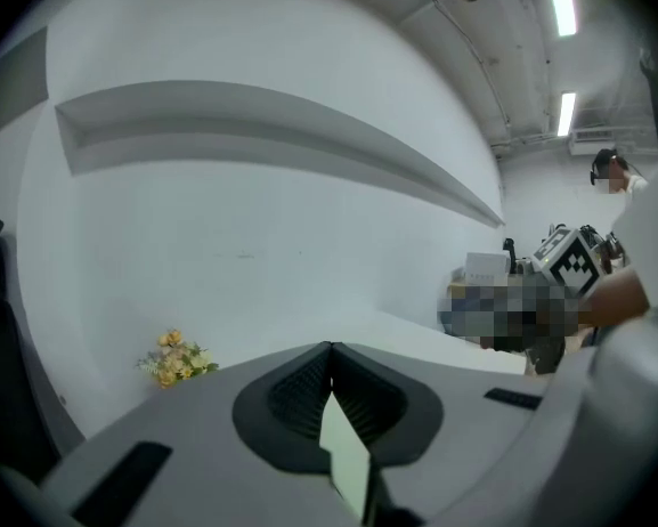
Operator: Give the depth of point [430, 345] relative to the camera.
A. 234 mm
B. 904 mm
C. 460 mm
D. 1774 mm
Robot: C
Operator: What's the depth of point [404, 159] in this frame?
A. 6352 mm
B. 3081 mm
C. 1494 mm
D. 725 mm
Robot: D
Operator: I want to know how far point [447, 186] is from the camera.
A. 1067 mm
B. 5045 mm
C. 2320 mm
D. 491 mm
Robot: A
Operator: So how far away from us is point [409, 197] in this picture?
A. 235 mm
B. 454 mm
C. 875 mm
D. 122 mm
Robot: C
